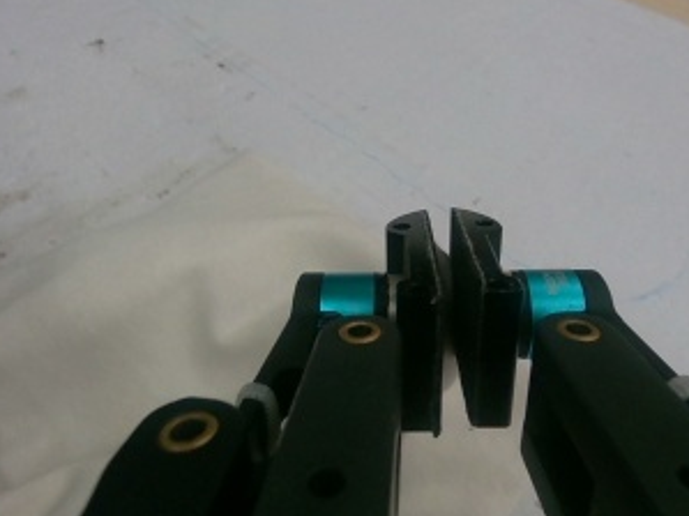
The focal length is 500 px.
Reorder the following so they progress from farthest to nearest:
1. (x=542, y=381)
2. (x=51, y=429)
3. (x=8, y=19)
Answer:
(x=8, y=19), (x=51, y=429), (x=542, y=381)

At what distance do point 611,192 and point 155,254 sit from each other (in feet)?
0.596

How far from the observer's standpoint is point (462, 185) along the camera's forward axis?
205mm

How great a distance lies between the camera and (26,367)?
6.52 inches

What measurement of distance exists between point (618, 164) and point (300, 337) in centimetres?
18.4

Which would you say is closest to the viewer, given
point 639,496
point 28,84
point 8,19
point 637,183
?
point 639,496

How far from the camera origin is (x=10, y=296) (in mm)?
186

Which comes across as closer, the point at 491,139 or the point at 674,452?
the point at 674,452

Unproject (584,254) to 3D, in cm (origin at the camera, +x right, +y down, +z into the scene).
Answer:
(9.0, -0.1, 18.1)

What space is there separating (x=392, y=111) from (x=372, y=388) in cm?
19.3

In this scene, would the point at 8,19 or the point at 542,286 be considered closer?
the point at 542,286

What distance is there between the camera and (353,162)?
216 millimetres

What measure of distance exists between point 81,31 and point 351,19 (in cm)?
15.2

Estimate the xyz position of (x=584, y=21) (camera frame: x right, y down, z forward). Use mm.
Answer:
(136, -135, 272)

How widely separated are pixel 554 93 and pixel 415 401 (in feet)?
0.675

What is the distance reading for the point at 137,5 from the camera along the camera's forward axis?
0.308 meters

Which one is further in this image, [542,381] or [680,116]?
[680,116]

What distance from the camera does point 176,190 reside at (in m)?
0.211

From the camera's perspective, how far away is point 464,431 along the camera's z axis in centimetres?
14.6

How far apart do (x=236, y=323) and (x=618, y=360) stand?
0.129m

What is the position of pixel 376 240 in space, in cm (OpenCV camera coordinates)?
(1.3, -0.7, 18.9)

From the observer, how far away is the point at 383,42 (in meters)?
0.269

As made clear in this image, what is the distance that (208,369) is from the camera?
161 millimetres
